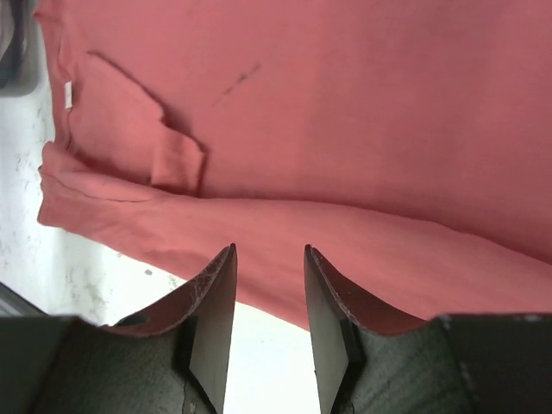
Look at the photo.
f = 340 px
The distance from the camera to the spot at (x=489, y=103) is 184 millimeters.
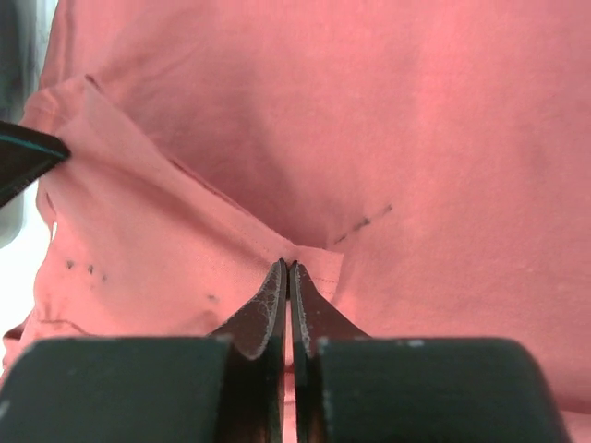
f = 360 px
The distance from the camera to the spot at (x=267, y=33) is 210 millimeters.
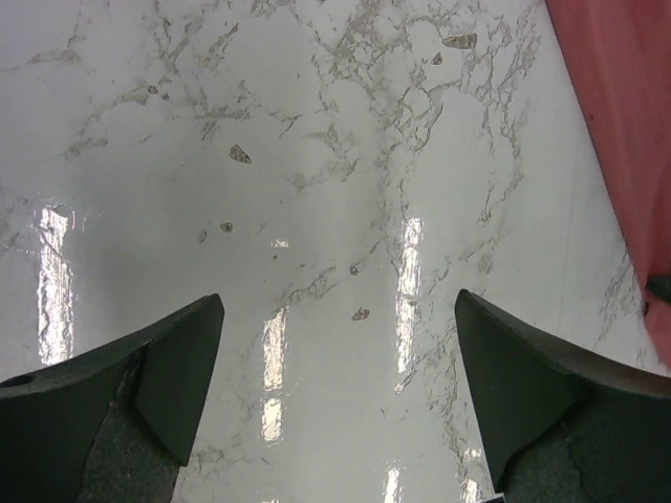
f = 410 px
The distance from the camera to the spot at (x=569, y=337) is 308 millimeters.
